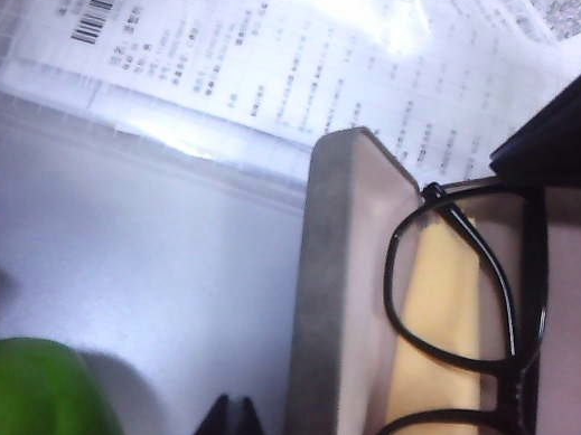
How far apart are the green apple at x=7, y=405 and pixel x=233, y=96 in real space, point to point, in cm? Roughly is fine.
Straight line: 14 cm.
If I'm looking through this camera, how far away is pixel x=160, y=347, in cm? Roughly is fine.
It's about 18 cm away.
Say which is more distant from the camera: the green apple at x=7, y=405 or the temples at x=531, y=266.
The temples, by depth.
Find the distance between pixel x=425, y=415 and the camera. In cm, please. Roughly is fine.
16 cm, roughly.
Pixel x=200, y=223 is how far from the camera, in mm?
Depth: 198 mm.
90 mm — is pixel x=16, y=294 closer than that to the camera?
No.
